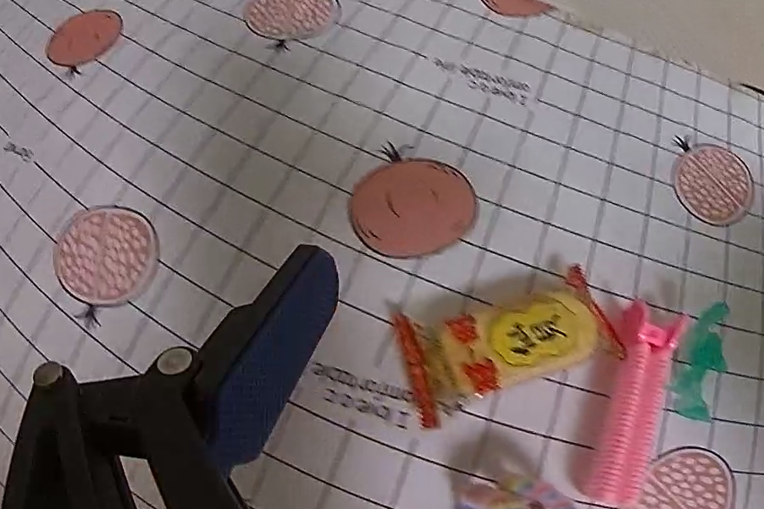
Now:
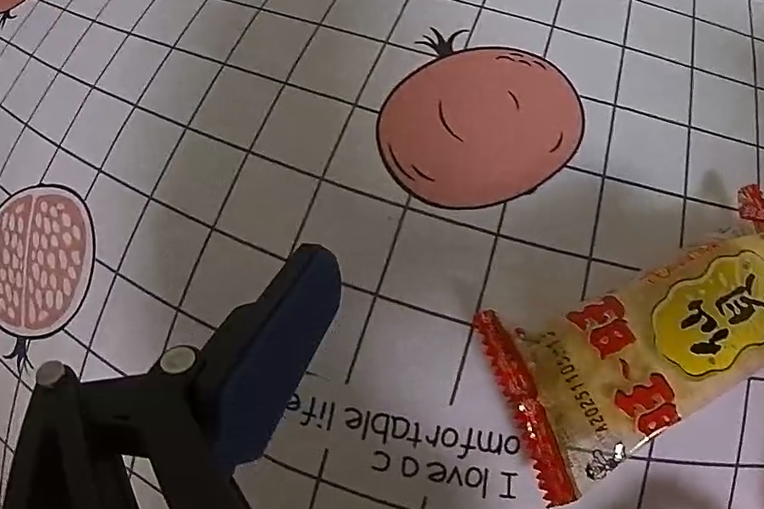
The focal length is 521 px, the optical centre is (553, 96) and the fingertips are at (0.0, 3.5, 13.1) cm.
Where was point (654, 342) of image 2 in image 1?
[490, 342]
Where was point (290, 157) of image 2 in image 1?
[295, 215]
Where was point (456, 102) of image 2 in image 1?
[398, 193]
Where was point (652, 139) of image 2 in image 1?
[519, 229]
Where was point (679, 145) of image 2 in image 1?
[537, 234]
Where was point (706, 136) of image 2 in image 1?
[557, 230]
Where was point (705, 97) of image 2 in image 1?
[563, 204]
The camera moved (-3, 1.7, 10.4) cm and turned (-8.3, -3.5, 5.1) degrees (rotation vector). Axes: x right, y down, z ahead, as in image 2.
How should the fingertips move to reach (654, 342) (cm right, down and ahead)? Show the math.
Match in image 1: (490, 342)
Lens distortion: too large to triangulate
Depth ~ 11.3 cm
Right of the camera ~ 2.4 cm
Down from the camera ~ 5.9 cm
Offset = (right, down, depth) - fingertips = (2.4, 5.9, 11.3) - (0.0, 3.5, 13.1) = (2.4, 2.4, -1.8) cm
Between the fingers? no
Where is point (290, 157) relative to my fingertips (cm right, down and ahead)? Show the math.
Match in image 1: (295, 215)
Lens distortion: too large to triangulate
Depth ~ 14.7 cm
Right of the camera ~ -8.2 cm
Down from the camera ~ 1.9 cm
Offset = (right, down, depth) - fingertips = (-8.2, 1.9, 14.7) - (0.0, 3.5, 13.1) = (-8.2, -1.6, 1.6) cm
Between the fingers? no
